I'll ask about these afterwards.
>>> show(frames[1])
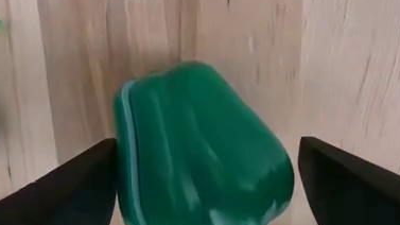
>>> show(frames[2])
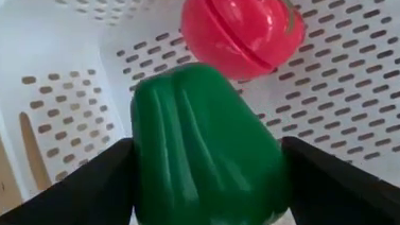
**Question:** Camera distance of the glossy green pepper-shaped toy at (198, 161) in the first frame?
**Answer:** 3.6 inches or so.

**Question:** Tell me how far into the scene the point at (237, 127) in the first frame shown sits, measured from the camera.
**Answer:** Depth: 3.8 inches.

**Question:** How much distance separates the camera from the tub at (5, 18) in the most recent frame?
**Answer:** Approximately 4.9 inches.

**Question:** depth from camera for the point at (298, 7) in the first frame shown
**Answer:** About 4.4 inches.

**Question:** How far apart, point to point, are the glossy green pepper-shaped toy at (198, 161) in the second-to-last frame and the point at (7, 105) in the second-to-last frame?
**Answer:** Estimated: 3.1 inches.

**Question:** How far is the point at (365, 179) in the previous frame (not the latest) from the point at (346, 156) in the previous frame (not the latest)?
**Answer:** It's about 0.6 inches.

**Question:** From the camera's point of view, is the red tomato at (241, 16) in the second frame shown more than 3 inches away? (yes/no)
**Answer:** Yes.

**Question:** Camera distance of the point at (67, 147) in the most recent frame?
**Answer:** 6.2 inches.

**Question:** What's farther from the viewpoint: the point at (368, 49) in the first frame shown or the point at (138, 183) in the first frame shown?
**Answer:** The point at (368, 49) in the first frame shown.

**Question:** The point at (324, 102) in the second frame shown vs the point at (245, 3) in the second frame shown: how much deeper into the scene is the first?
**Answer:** The point at (324, 102) in the second frame shown is 2.1 inches farther back.

